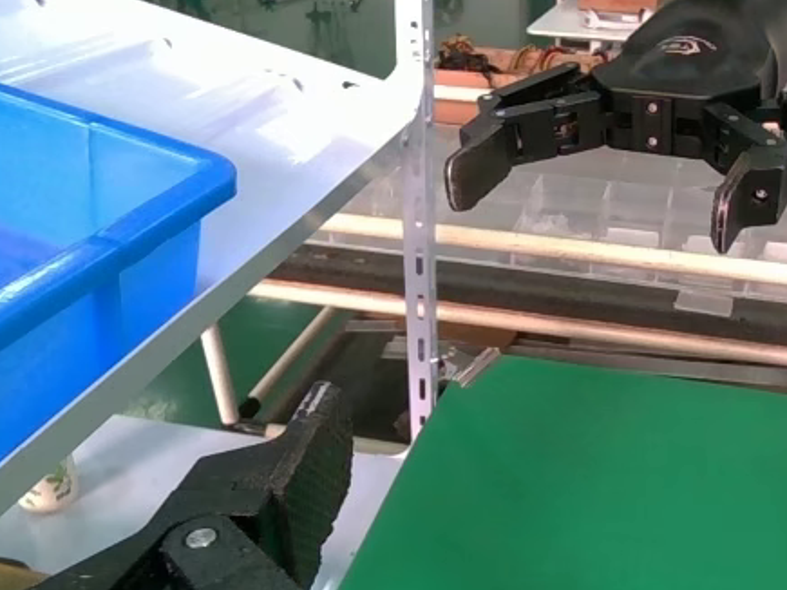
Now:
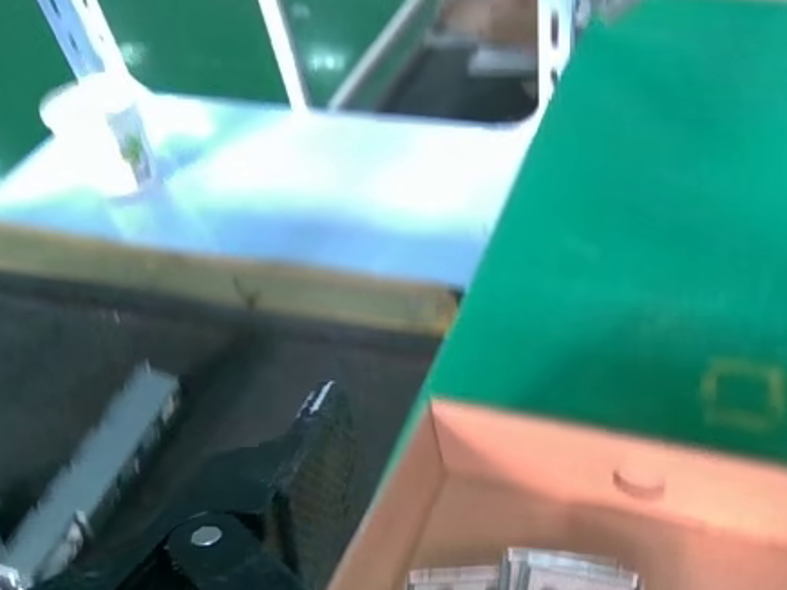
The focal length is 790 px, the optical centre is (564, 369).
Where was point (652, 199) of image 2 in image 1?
[469, 560]
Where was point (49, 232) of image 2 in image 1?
out of view
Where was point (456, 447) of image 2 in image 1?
out of view
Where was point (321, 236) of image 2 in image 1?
hidden
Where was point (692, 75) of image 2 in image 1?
[520, 442]
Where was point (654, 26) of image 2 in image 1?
[498, 394]
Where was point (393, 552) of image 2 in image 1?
out of view
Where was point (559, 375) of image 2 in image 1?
out of view
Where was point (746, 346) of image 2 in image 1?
out of view
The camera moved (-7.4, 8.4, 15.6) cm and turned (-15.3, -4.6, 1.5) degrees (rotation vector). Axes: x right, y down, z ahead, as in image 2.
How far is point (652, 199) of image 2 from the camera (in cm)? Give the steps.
In image 1: (469, 560)
Lens distortion: small
Corrected for the turn = (469, 560) rotated by (15.3, 4.6, -1.5) degrees = (537, 346)
Parallax in y = 346 - 199 = 147 px
Pixels from centre = 346 - 369 = -23 px
Depth = (focal length × move down - pixels from centre × move ahead) / parallax = (790 × 8.4 - (-23) × 15.6) / 147 = (6636 - (-358.8)) / 147 = 6994.8 / 147 = 47.6 cm
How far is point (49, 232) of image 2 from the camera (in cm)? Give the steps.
In image 1: out of view, so can't triangulate
Estimated depth ≈ 56.2 cm
